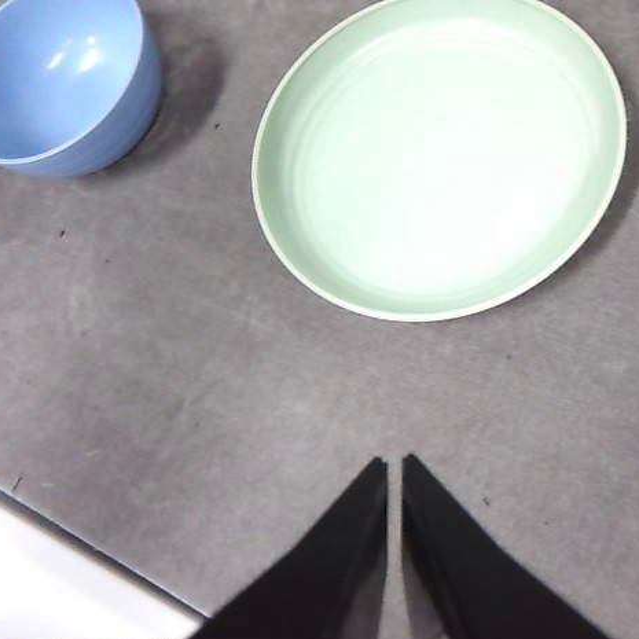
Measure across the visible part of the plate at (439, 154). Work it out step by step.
True size ≈ 20.5 cm
Opposite edges: (253, 161), (623, 161)
Size in pixels = 623 − 253 = 370 px
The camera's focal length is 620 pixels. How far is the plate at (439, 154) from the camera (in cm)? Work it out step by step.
Distance from the camera = focal length × true size ÷ size in pixels = 620 × 20.5 ÷ 370 = 34.4 cm
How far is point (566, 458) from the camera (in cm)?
29.5
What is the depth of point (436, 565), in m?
0.08
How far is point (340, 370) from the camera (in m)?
0.34
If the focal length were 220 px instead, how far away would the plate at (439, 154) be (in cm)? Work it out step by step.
Distance from the camera = focal length × true size ÷ size in pixels = 220 × 20.5 ÷ 370 = 12.2 cm
